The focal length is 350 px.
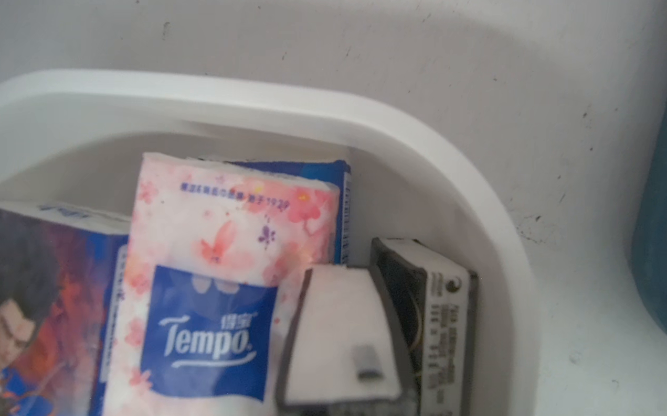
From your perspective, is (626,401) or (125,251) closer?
(125,251)

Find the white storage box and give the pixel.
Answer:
(177, 88)

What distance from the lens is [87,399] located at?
0.325 ft

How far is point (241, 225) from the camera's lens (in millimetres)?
91

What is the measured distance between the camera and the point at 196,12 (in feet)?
0.42

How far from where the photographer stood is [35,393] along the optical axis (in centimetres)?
10.2

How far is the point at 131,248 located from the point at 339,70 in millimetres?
87

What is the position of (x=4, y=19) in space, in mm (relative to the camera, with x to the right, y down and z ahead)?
(-140, -75, 136)

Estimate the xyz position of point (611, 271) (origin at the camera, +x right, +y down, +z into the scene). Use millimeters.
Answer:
(92, 19, 126)

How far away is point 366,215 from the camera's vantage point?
137mm

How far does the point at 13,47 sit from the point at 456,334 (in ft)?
0.64

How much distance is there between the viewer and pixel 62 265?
0.10 m

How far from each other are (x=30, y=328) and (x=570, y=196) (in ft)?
0.57

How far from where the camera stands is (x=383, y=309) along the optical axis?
8.2 centimetres

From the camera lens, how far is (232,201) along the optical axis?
0.09 meters

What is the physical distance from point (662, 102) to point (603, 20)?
0.03 metres

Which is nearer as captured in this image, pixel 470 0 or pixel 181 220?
pixel 181 220
